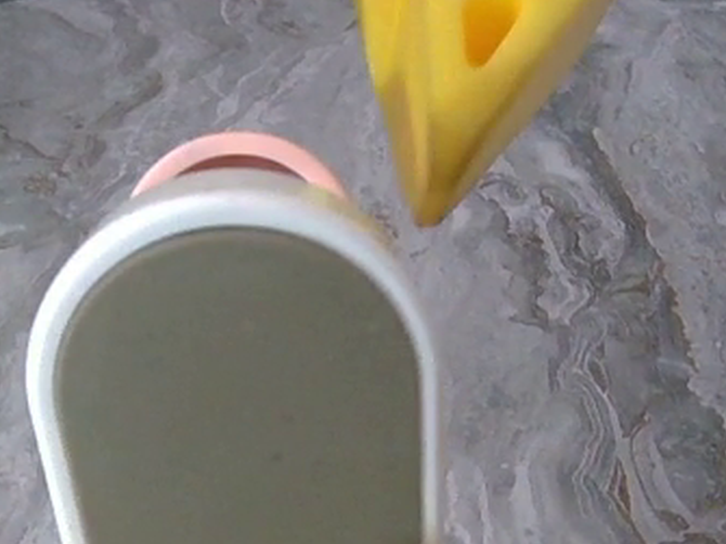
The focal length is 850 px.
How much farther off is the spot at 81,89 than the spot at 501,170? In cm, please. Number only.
7.8
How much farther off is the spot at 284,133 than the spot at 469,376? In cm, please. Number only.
13.0
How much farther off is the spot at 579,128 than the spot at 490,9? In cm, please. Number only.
37.8
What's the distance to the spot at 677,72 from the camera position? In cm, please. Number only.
48.9
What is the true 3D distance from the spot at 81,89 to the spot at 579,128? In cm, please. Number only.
28.6
